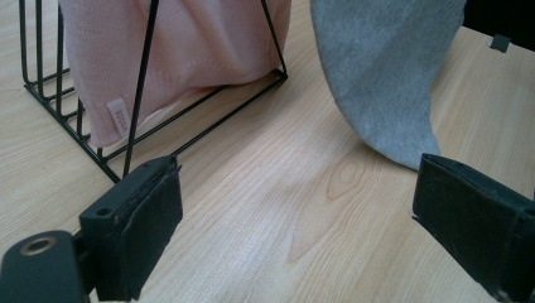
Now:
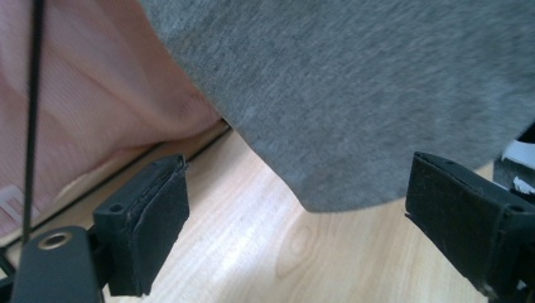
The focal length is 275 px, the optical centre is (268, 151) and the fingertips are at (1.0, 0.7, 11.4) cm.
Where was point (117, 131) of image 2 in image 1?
[194, 65]
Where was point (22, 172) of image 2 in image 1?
[134, 86]
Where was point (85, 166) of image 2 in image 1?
[167, 96]
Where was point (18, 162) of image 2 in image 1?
[131, 75]
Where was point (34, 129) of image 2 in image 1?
[148, 51]
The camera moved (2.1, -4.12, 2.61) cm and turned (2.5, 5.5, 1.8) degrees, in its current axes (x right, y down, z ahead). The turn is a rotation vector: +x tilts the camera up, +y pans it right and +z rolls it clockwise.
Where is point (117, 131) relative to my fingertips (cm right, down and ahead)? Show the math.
Match in image 1: (194, 65)
Lens distortion: small
Without the rotation = (194, 65) rotated by (-2.5, -5.5, -1.8) degrees = (163, 78)
Shift in y = 78 − 131 = -53 px
Pixels from centre = 78 − 151 = -73 px
Depth = (focal length × move down − pixels from centre × move ahead) / shift = (275 × (-4.12) − (-73) × 2.61) / (-53) = (-1133 − (-190.53)) / (-53) = -942.47 / (-53) = 17.8 cm
Right of the camera = (x − centre x) × depth / focal length = (117 − 268) × 17.8 / 275 = -9.8 cm
Down from the camera = (y − centre y) × depth / focal length = (131 − 151) × 17.8 / 275 = -1.3 cm
From the fingertips = (right, down, depth) − fingertips = (-9.8, -1.3, 17.8) − (1.0, 0.7, 11.4) = (-10.8, -2.0, 6.4) cm
Is that point where the fingertips would close? no
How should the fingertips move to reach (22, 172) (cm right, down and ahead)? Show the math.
Match in image 1: (134, 86)
Lens distortion: small
Without the rotation = (134, 86) rotated by (-2.5, -5.5, -1.8) degrees = (99, 100)
Shift in x = 99 − 22 = 77 px
Pixels from centre = 99 − 268 = -169 px
Depth = (focal length × move right − pixels from centre × move ahead) / shift = (275 × 2.1 − (-169) × 2.61) / 77 = (577.5 − (-441.09)) / 77 = 1018.59 / 77 = 13.2 cm
Right of the camera ≈ -12.0 cm
Down from the camera ≈ 1.0 cm
From the fingertips = (right, down, depth) − fingertips = (-12.0, 1.0, 13.2) − (1.0, 0.7, 11.4) = (-13.0, 0.3, 1.8) cm
Is that point where the fingertips would close? no
